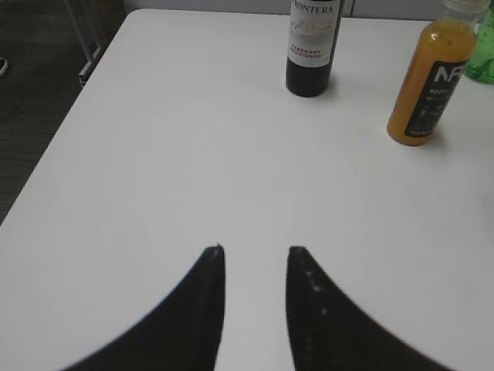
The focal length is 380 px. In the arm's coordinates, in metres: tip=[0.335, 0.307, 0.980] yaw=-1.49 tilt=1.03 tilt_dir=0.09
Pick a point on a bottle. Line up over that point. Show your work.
Bottle: at (446, 42)
Spot straight below the gripper: below the image
Offset right in the image ≈ 0.180 m
Offset up in the image ≈ 0.273 m
Image right, in the arm's axes = (cos(yaw), sin(yaw)) = (cos(-1.49), sin(-1.49)) = (0.081, -0.997)
Image up, in the arm's axes = (-sin(yaw), cos(yaw)) = (0.997, 0.081)
Move = offset right × image right + offset up × image up = 0.180 × (0.081, -0.997) + 0.273 × (0.997, 0.081) = (0.287, -0.157) m
New position = tip + move = (0.335, 0.307) + (0.287, -0.157) = (0.622, 0.150) m
Length of the move = √(0.287² + (-0.157)²) = 0.327 m
Lined up before the move (within 0.02 m)? 0.327 ≥ 0.02, so no
